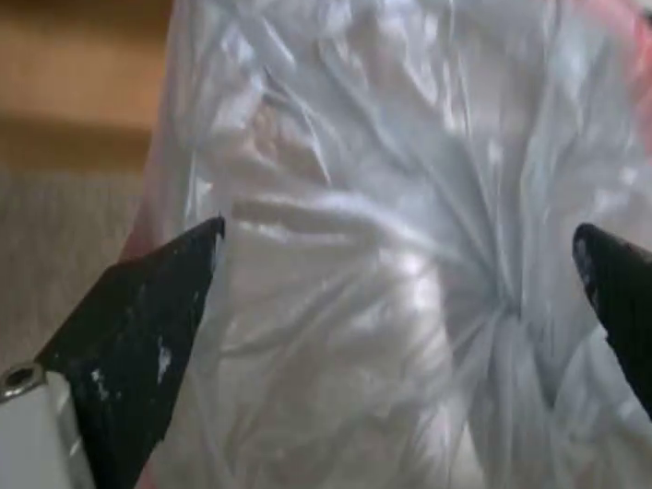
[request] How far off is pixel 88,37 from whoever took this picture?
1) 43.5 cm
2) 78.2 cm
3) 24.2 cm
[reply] 1
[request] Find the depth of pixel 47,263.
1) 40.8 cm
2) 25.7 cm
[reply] 1
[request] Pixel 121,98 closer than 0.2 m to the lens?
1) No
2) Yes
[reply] 1
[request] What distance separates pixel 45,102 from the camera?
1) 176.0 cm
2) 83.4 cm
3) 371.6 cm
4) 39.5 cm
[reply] 4
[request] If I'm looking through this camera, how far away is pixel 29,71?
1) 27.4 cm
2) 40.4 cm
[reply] 2
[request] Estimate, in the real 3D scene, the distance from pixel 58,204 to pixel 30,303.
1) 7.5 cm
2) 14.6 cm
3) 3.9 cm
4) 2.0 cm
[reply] 1
